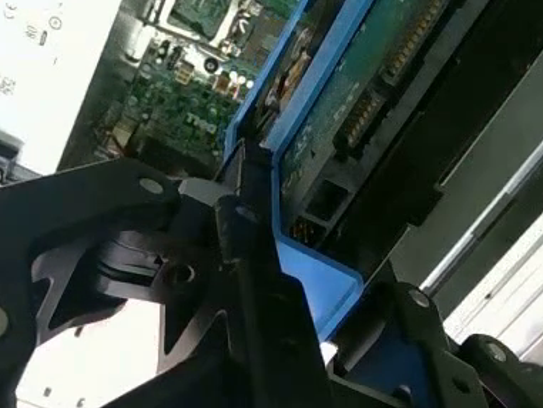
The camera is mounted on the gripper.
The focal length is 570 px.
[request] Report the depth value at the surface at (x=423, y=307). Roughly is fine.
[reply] 5 inches.
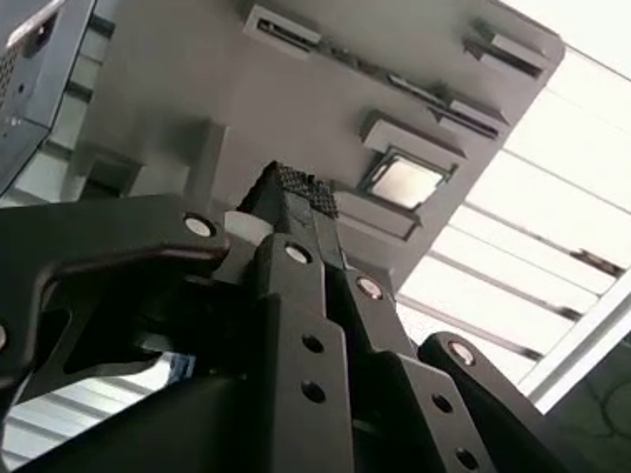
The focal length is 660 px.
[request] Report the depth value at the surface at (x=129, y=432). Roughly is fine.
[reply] 3 inches.
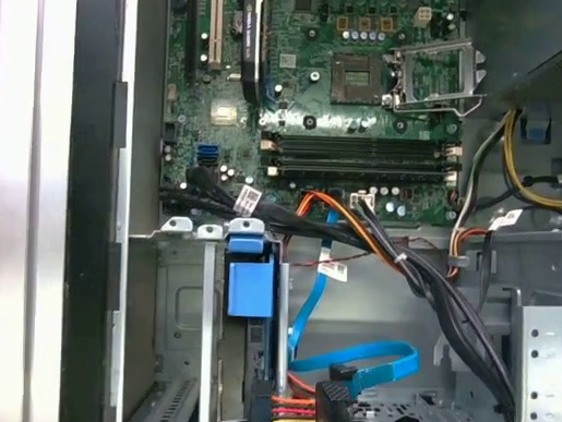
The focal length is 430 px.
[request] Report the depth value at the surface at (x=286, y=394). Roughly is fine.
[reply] 8 inches.
